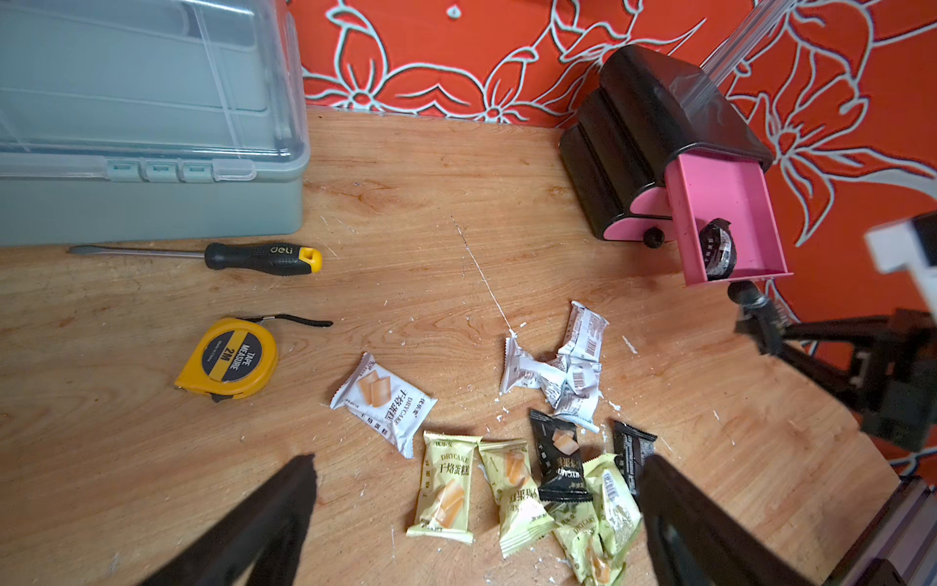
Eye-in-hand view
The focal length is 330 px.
**Imagine looking back at the camera from the far side of the scene. Would the black packet @ (x=561, y=467) be on your right or left compared to the white packet @ (x=388, y=404)?**
left

**Would sliding the black packet @ (x=561, y=467) a little leftward in the image bring it nearer to the white packet @ (x=388, y=404)?**
yes

